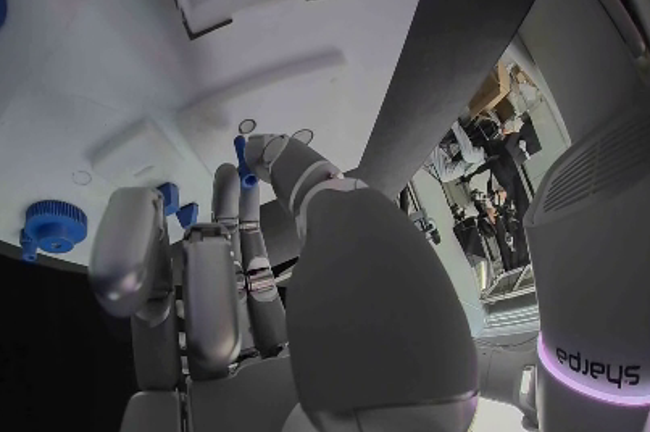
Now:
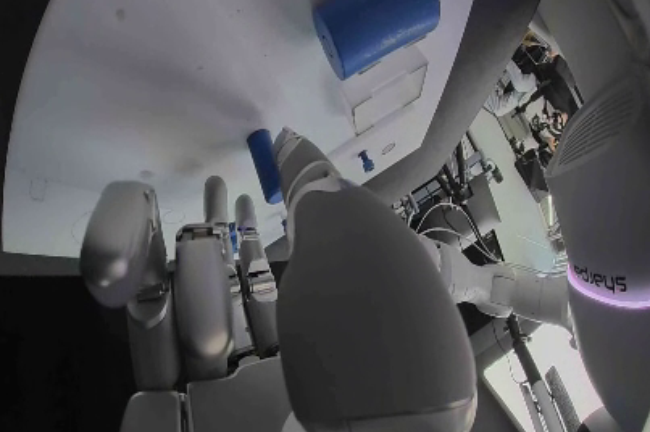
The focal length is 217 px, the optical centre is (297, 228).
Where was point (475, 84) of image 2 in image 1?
[440, 93]
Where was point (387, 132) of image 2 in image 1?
[294, 97]
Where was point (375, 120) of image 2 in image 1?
[239, 11]
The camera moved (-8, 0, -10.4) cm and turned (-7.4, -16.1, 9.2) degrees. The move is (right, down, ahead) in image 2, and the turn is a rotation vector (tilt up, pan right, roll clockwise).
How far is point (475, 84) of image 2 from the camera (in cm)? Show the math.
Match in image 1: (440, 93)
Lens distortion: too large to triangulate
Depth ≈ 23.3 cm
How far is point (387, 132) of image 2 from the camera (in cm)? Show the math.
Match in image 1: (294, 97)
Lens distortion: too large to triangulate
Depth ≈ 22.3 cm
